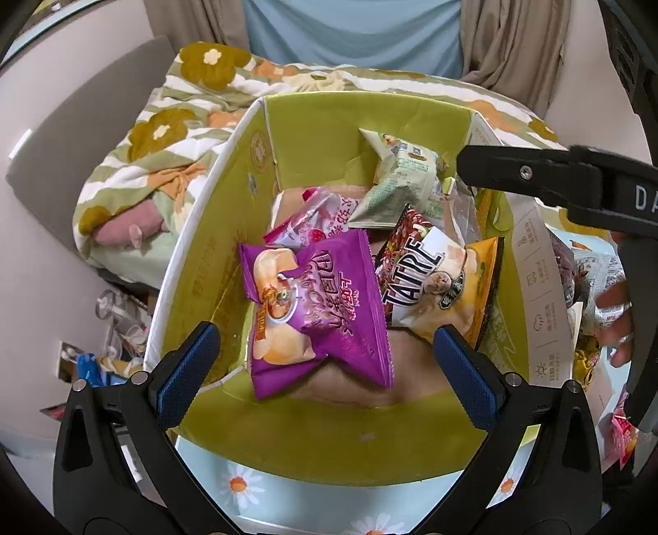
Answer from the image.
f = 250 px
Camera-wise, point (x=159, y=184) or point (x=360, y=182), which is closer? -> point (x=360, y=182)
Of point (x=203, y=349) and point (x=310, y=391), which is a longer way from the camera? -> point (x=310, y=391)
Say which is more distant from the camera: point (x=391, y=182) or point (x=458, y=340). -> point (x=391, y=182)
What depth does the camera see point (x=359, y=133) at (cm)? No need to be exact. Spell it out. -> twenty-six centimetres
distance from point (x=203, y=349) to point (x=360, y=182) (cm)? No need to be exact. Spell it out. -> twenty-six centimetres
